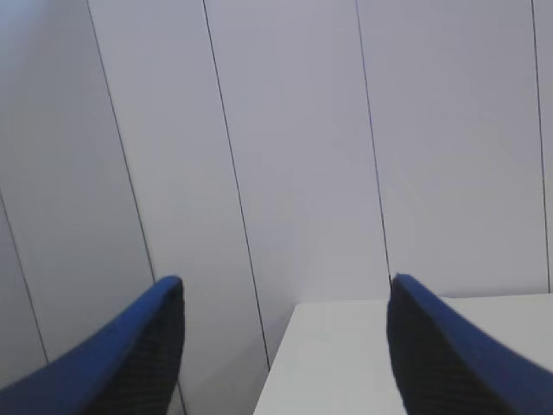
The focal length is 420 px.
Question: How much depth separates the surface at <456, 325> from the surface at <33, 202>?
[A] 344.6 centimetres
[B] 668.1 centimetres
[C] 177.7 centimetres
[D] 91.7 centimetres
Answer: [D] 91.7 centimetres

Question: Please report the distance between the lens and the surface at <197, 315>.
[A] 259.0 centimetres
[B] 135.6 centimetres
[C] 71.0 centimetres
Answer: [B] 135.6 centimetres

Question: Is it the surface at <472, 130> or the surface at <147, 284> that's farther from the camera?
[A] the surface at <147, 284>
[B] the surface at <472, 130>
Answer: [A] the surface at <147, 284>

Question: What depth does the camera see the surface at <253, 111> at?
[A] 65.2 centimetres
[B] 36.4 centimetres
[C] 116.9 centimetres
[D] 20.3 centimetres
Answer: [C] 116.9 centimetres

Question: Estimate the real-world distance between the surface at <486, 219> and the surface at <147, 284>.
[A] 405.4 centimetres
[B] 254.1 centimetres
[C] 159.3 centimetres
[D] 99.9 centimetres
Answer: [D] 99.9 centimetres

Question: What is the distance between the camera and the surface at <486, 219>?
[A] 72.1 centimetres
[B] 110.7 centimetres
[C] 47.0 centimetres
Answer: [B] 110.7 centimetres

